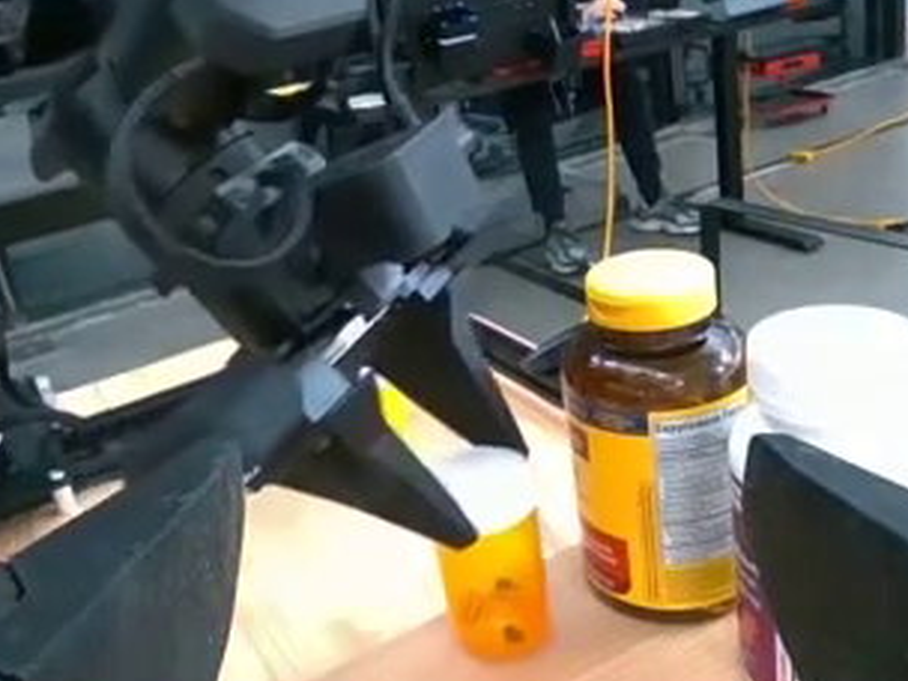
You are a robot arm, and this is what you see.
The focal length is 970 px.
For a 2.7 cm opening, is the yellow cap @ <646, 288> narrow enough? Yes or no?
No.
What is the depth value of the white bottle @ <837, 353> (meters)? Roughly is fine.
Around 0.29 m.
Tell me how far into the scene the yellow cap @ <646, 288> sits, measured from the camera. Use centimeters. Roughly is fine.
Around 35 cm.
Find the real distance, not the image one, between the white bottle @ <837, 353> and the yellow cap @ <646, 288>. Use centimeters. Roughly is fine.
Around 8 cm.
